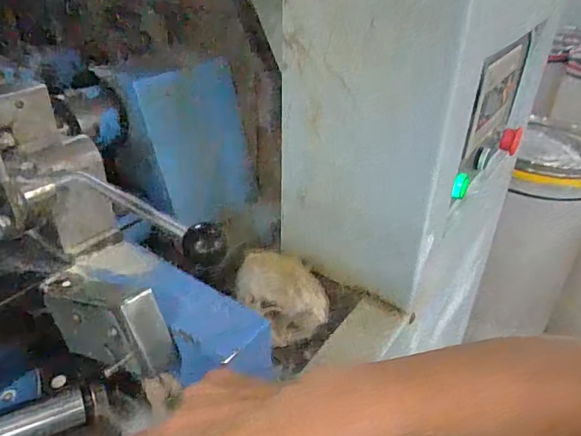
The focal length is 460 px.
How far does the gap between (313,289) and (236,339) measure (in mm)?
147

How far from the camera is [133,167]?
46.2 centimetres

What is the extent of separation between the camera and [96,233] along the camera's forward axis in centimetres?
38.2

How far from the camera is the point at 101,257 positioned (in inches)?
15.00

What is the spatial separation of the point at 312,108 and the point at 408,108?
0.09 m

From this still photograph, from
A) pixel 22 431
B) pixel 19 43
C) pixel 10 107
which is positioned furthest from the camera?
pixel 19 43

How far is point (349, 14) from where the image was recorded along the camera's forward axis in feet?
1.21

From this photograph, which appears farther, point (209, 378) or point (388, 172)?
point (388, 172)

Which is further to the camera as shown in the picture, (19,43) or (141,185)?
(19,43)

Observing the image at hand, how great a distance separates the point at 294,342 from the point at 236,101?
0.28 meters

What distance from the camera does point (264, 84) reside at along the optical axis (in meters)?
0.51

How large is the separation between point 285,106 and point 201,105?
11.1 cm

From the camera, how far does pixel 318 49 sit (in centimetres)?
39.6

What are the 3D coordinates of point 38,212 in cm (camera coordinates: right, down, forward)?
(-18.0, -0.4, 33.0)

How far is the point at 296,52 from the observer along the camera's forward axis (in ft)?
1.35

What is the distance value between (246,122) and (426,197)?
0.24 metres

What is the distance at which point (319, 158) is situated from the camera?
0.45 metres

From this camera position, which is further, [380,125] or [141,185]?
[141,185]

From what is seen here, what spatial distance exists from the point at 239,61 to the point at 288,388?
1.268ft

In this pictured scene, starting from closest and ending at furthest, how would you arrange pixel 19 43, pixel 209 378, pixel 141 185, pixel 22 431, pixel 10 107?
pixel 209 378 → pixel 22 431 → pixel 10 107 → pixel 141 185 → pixel 19 43

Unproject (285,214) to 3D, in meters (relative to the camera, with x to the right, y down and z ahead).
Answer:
(-0.006, -0.004, 0.501)

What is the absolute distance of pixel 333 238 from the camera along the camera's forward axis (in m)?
0.47

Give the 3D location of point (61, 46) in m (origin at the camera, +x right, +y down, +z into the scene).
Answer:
(-0.271, -0.203, 0.546)
